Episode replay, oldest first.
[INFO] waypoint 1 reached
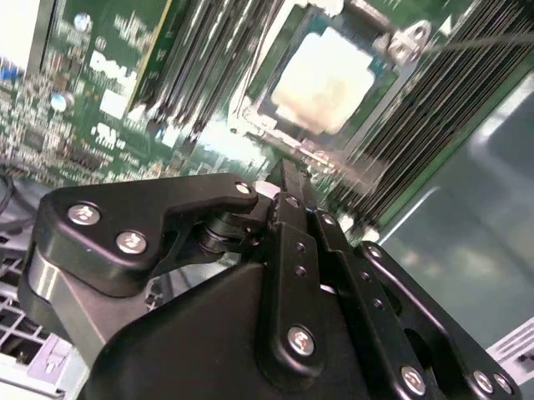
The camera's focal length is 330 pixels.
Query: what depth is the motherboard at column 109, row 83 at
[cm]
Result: 18.4 cm
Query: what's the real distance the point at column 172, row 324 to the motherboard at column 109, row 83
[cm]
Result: 16.6 cm
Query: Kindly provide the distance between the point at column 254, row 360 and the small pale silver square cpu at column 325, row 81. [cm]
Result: 14.8 cm
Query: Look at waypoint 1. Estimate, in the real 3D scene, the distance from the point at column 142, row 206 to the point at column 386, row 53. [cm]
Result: 14.9 cm
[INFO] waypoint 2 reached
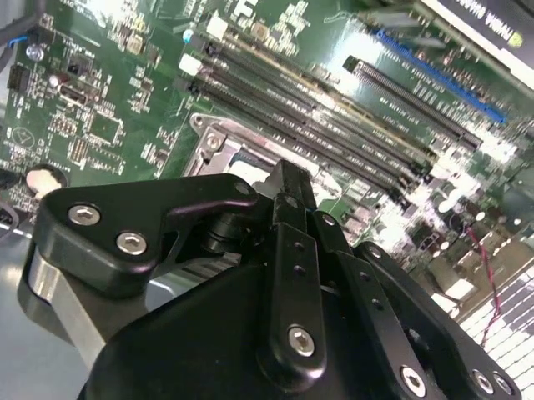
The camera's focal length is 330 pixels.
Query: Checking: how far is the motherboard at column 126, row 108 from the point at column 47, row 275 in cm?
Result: 13.7 cm
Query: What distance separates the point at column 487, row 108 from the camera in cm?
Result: 17.8 cm
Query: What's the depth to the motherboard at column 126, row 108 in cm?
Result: 18.6 cm
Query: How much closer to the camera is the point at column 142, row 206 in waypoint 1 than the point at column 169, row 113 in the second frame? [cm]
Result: 10.6 cm
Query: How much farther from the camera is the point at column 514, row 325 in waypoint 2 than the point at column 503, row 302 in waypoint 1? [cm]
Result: 9.1 cm
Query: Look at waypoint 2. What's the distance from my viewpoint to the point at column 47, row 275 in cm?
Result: 7.1 cm
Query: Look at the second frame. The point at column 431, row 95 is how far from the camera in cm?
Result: 18.6 cm
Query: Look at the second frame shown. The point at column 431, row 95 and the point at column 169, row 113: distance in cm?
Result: 14.9 cm
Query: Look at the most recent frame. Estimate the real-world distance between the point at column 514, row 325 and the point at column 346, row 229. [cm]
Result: 13.6 cm
